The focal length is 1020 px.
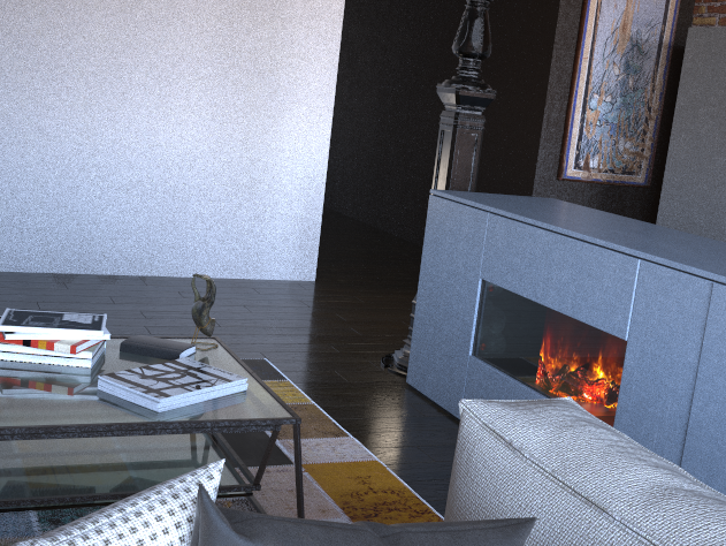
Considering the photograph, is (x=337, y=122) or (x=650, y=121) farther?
(x=337, y=122)

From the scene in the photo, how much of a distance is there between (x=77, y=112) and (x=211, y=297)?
3028 millimetres

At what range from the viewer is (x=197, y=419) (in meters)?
2.40

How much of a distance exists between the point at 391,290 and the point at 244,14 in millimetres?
1869

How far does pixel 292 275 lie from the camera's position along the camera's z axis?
633 centimetres

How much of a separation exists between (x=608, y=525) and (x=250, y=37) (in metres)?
4.83

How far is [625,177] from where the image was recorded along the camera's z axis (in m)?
7.10

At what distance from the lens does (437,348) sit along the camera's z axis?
13.4 ft

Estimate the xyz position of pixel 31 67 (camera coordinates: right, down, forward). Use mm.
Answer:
(-1757, -1090, 5486)

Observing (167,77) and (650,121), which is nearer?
(167,77)

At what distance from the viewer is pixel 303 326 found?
17.0 feet

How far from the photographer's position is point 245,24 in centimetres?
589

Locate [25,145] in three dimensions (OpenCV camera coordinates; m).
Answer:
(-1.81, -0.68, 5.56)

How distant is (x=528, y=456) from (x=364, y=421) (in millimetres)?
2097

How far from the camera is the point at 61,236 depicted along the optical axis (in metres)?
5.73

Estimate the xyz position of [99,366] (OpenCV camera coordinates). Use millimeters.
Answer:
(-697, 249, 2727)

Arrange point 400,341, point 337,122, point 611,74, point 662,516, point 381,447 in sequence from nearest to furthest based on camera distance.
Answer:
point 662,516 < point 381,447 < point 400,341 < point 611,74 < point 337,122

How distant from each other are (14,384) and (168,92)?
139 inches

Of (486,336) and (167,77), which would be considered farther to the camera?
(167,77)

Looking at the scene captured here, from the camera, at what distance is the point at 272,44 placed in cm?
597

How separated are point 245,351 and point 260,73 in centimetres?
207

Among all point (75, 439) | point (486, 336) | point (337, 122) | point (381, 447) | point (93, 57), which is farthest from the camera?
point (337, 122)

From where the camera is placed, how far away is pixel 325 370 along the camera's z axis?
442 cm
